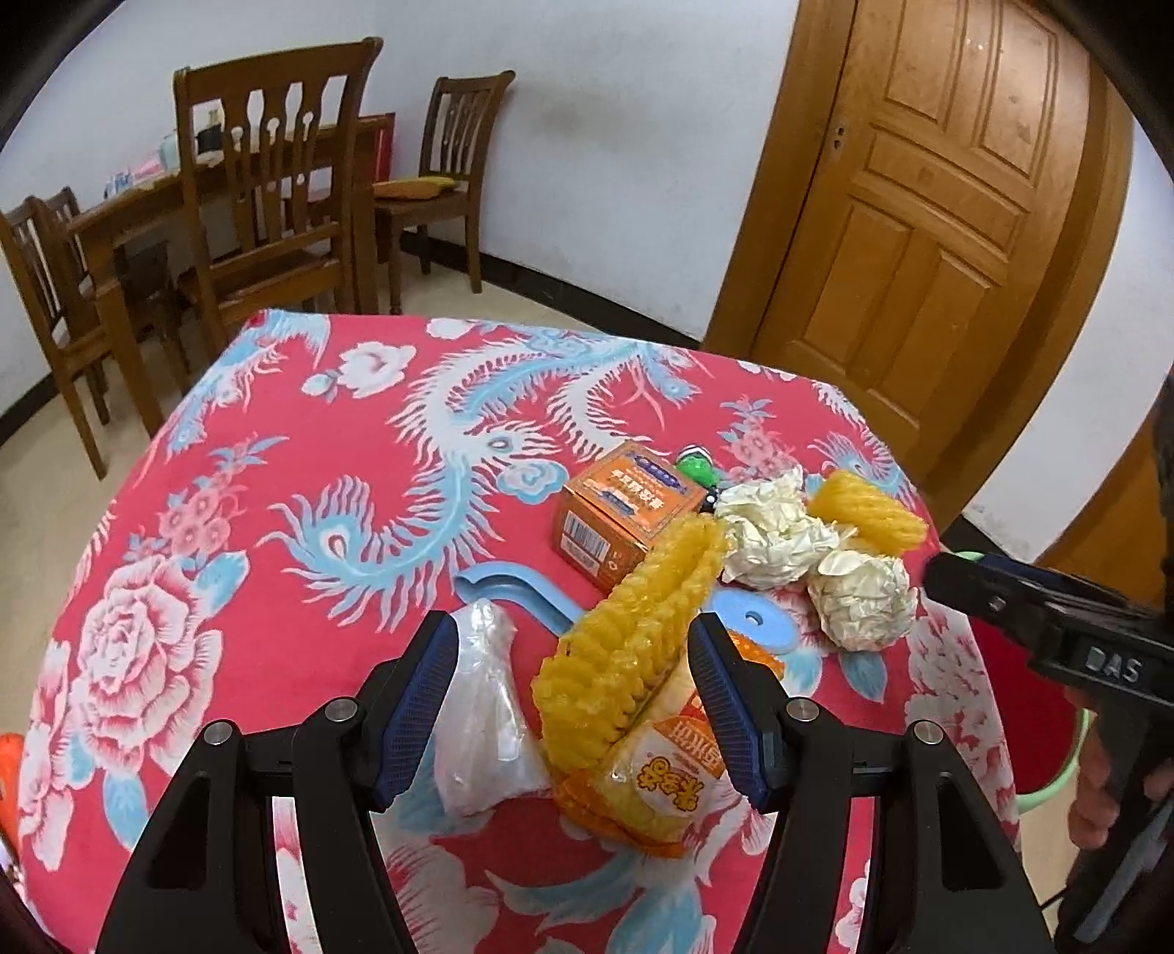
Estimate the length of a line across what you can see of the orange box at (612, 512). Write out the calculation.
Real size ≈ 6.1 cm
Endpoints: (566, 558), (665, 462)
Size in the image = √((665 − 566)² + (558 − 462)²) = 138 px
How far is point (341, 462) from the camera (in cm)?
22.8
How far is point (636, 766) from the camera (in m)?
0.128
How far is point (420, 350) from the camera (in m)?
0.314
